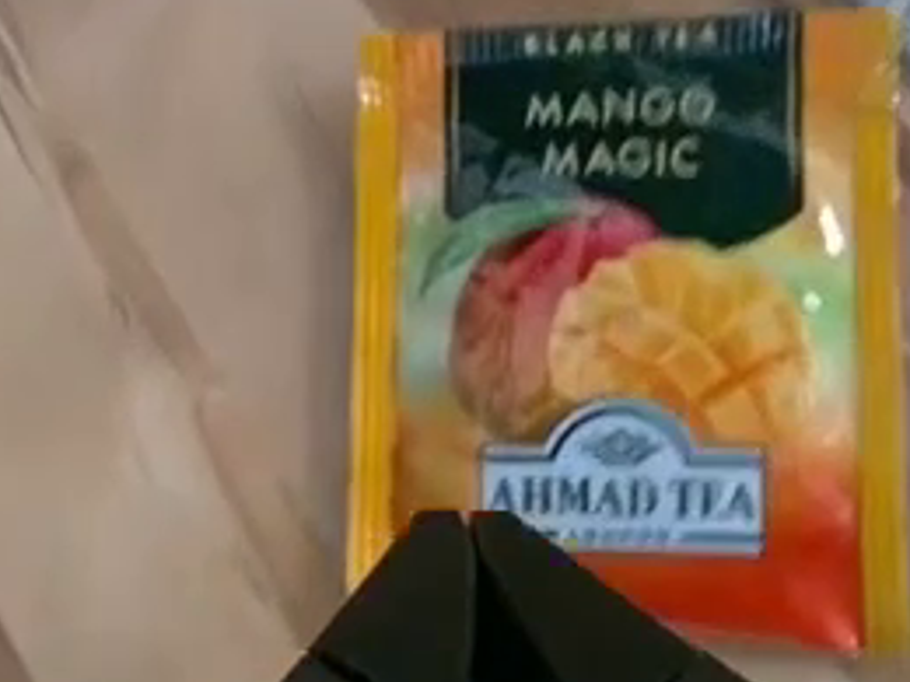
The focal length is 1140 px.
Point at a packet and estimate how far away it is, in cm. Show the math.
Position in the image: (628, 386)
Endpoints: (355, 330), (897, 330)
Size in pixels = 897 - 355 = 542 px
Real size ~ 6.3 cm
Depth = focal length * real size / size in pixels = 1140 * 6.3 / 542 = 13.3 cm
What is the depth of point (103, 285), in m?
0.16
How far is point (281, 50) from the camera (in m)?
0.16
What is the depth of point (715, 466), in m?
0.13
